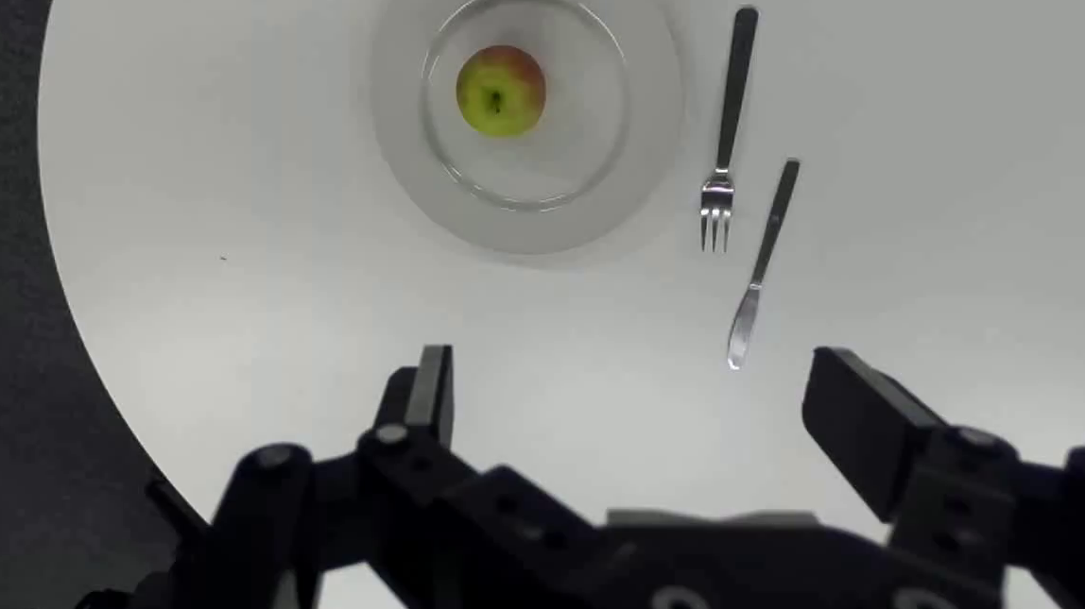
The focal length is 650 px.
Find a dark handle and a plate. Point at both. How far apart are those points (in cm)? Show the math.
Dark handle: pixel (746, 17), depth ≈ 47.7 cm
Plate: pixel (535, 192), depth ≈ 56.9 cm
Difference in the image plane ≈ 18.9 cm
Depth difference = 56.9 − 47.7 = 9.2 cm
Straight-line distance = √(difference in the image plane² + depth difference²) = √(18.9² + 9.2²) = 21.0 cm
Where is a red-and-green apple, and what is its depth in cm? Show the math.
Location: (502, 80)
Edge pixels: (501, 45), (501, 136)
Size in pixels = 136 − 45 = 91 px
Actual size ≈ 6.4 cm
Distance from the camera = focal length × actual size / size in pixels = 650 × 6.4 / 91 = 45.7 cm
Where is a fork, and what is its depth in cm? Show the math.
Location: (720, 187)
Edge pixels: (711, 242), (742, 8)
Size in pixels = √((742 − 711)² + (242 − 8)²) = 236 px
Actual size ≈ 18.7 cm
Distance from the camera = focal length × actual size / size in pixels = 650 × 18.7 / 236 = 51.5 cm
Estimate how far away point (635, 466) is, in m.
0.703
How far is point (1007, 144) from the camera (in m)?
0.481
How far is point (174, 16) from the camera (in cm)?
57.4
